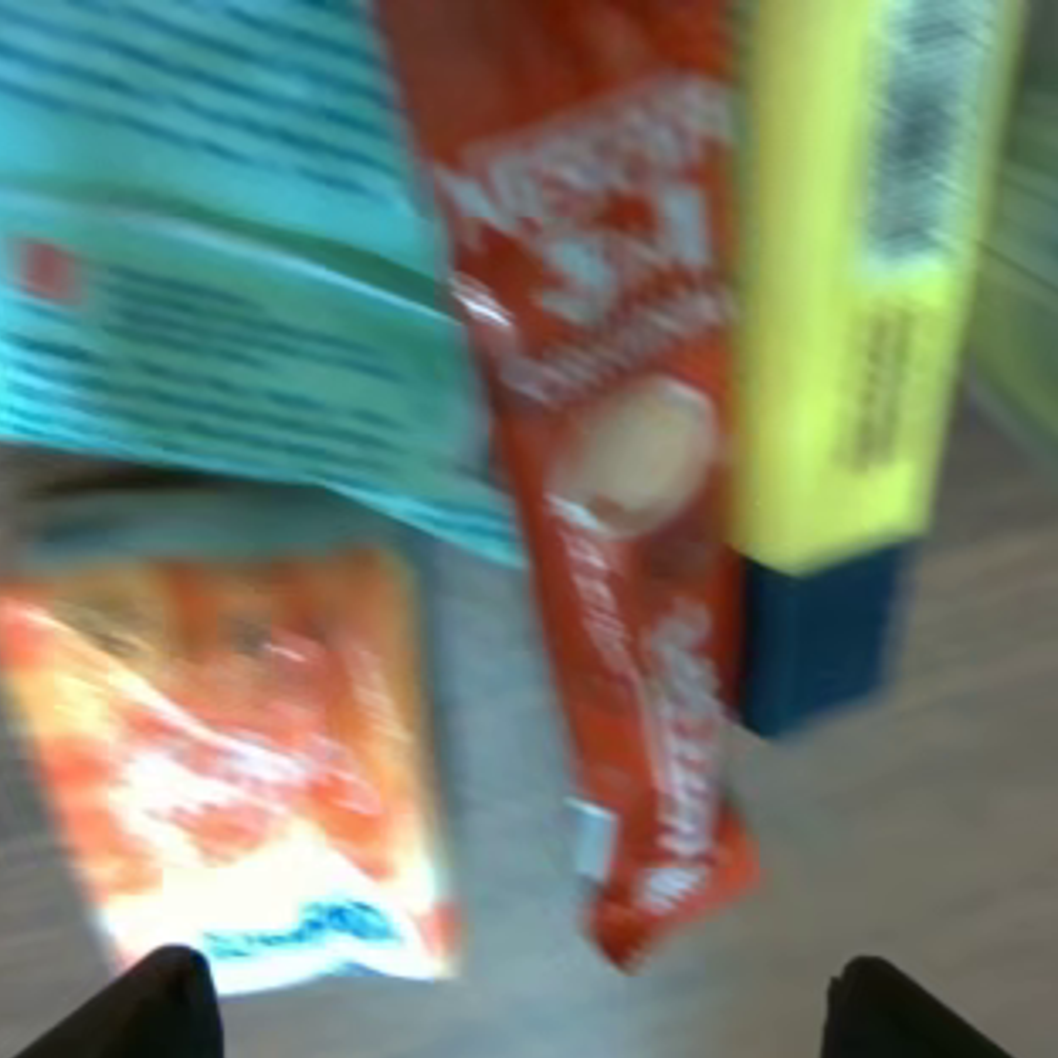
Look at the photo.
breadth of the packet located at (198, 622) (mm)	49
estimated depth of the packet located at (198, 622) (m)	0.131
